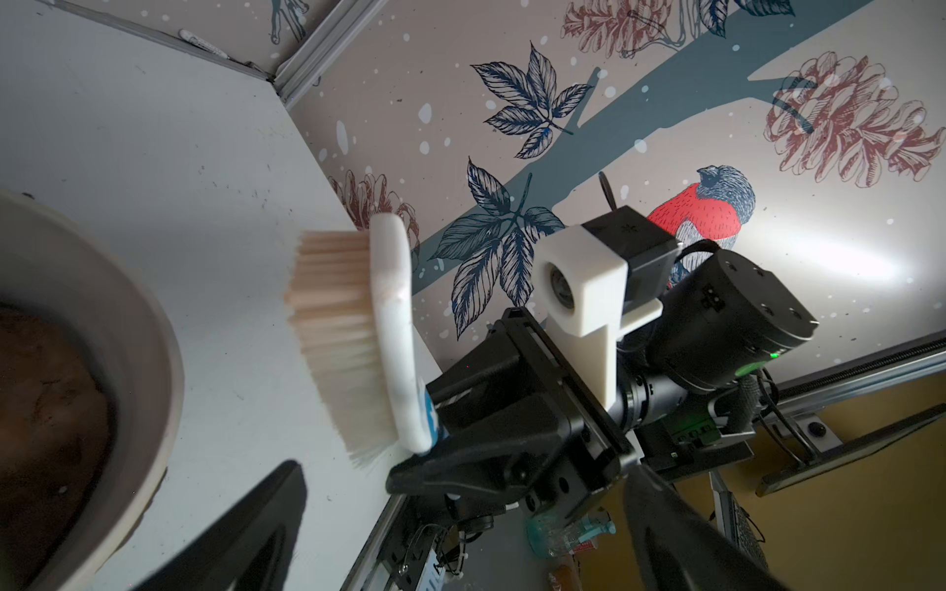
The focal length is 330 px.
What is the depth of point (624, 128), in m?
0.594
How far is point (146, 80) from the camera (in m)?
0.446
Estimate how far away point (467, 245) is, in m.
0.730
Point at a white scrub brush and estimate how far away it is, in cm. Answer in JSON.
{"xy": [389, 332], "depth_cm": 8.1}
